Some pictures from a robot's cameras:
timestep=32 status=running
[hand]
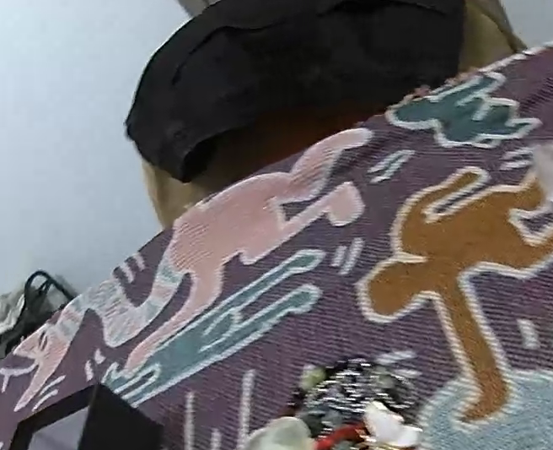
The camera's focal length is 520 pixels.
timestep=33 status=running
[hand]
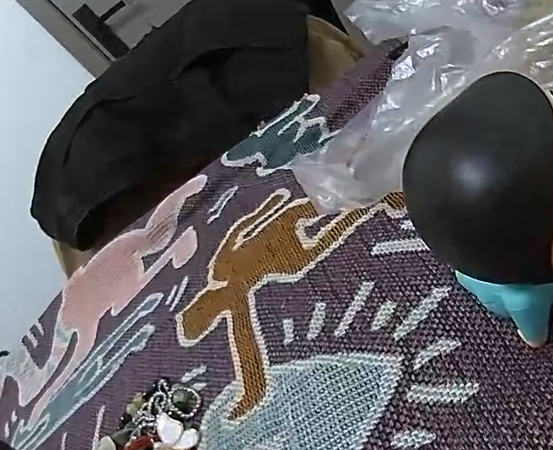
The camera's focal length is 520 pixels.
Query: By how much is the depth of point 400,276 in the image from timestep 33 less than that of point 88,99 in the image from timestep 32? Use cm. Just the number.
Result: 141.6
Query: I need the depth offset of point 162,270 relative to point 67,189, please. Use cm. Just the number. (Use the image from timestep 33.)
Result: -23.9
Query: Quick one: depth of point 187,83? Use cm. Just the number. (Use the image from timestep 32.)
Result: 66.3
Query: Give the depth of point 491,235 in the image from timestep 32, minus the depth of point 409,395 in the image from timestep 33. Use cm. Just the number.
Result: 10.4
